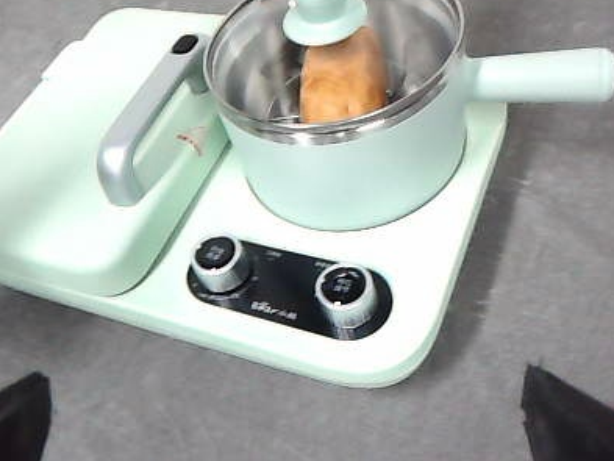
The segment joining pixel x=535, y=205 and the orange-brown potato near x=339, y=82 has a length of 177 millimeters.
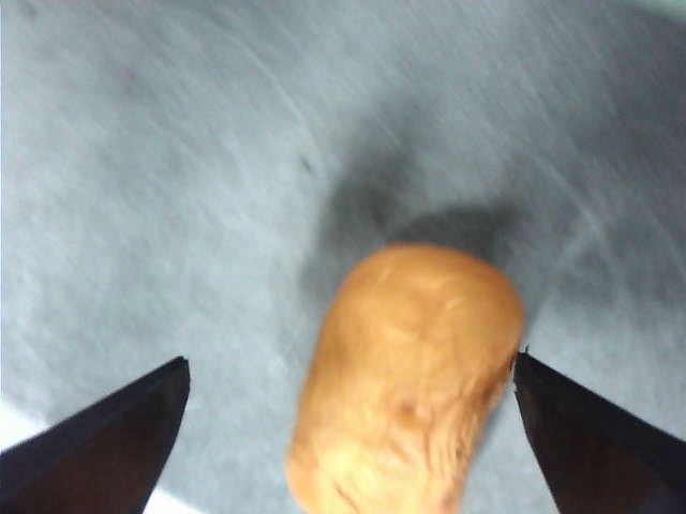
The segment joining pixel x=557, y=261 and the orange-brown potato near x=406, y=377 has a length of 61 millimeters.
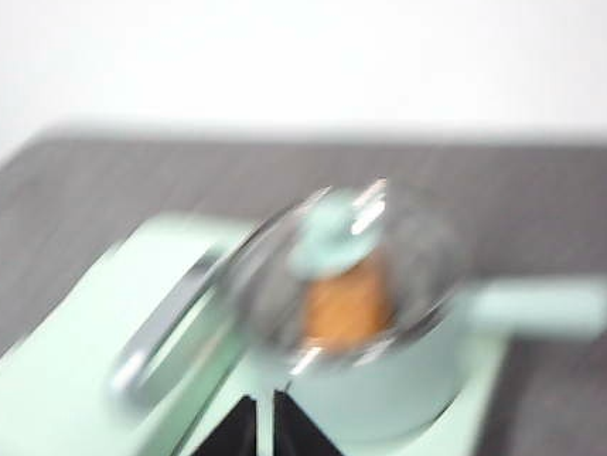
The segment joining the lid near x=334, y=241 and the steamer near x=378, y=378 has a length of 85 millimeters.
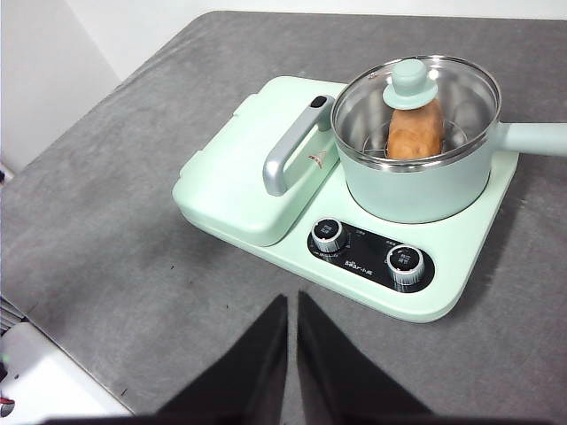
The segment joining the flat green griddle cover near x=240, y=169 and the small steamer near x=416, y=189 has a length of 215 millimeters.
